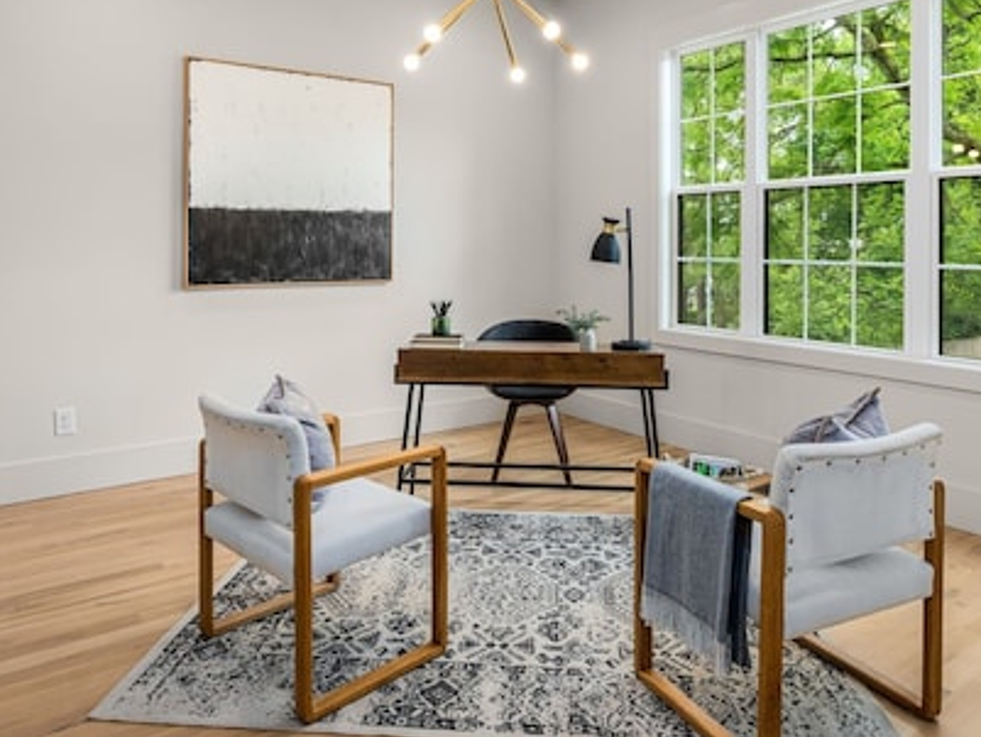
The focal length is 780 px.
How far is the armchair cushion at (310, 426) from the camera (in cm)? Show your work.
Opposite edges: (268, 389), (326, 492)
Actual span: about 34.7 cm
Span in pixels = sqrt((326 - 268)^2 + (492 - 389)^2) = 118 px
Depth = focal length * actual span / span in pixels = 780 * 34.7 / 118 = 229.4 cm
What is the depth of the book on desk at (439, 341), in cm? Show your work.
Opposite edges: (409, 339), (464, 341)
Actual span: about 26.3 cm
Span in pixels = sqrt((464 - 409)^2 + (341 - 339)^2) = 55 px
Depth = focal length * actual span / span in pixels = 780 * 26.3 / 55 = 373.0 cm
